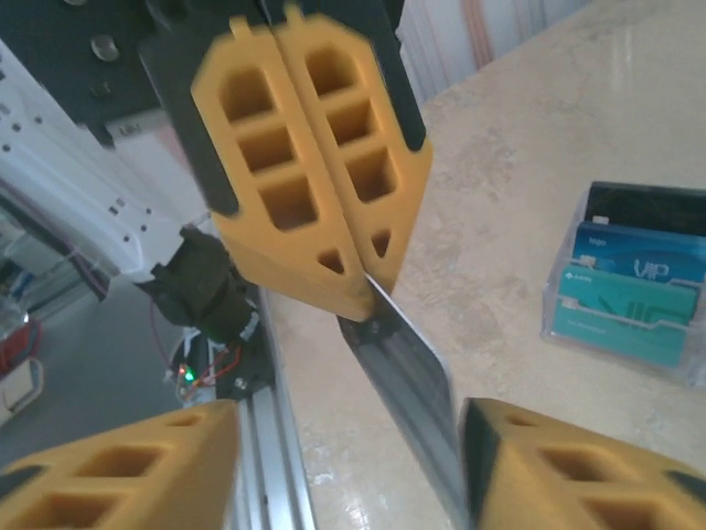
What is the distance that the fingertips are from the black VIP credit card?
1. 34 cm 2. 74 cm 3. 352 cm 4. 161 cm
1

